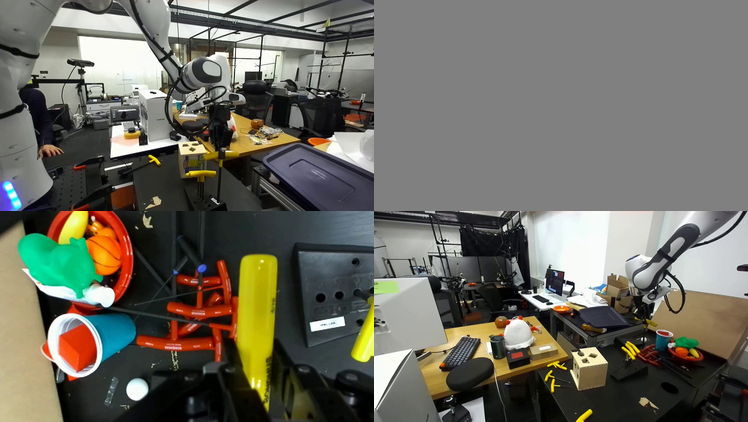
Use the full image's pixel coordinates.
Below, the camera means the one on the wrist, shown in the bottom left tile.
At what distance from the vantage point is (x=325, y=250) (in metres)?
0.351

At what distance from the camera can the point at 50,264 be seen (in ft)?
1.258

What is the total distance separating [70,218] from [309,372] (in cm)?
43.6

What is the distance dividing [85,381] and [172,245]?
34.2cm

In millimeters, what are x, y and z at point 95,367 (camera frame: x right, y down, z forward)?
(-134, 75, 417)

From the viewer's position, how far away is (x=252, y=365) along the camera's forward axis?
0.481 ft

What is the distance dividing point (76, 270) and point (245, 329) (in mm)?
321

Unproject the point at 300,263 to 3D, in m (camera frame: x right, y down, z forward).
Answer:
(0.145, -0.067, 0.355)

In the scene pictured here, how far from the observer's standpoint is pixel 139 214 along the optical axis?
0.483 m

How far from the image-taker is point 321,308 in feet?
1.158

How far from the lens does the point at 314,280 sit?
13.93 inches

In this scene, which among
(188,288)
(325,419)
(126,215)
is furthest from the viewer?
(126,215)

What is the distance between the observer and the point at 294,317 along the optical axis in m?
0.412

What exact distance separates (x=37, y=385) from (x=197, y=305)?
1.209 ft

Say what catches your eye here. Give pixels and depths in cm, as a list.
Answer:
- blue cup (115, 333): 46.0 cm
- white ball (137, 389): 50.8 cm
- stand (311, 310): 35.7 cm

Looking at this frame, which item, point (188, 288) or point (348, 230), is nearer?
point (348, 230)

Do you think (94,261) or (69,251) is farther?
(94,261)

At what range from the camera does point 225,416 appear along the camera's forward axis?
0.105m
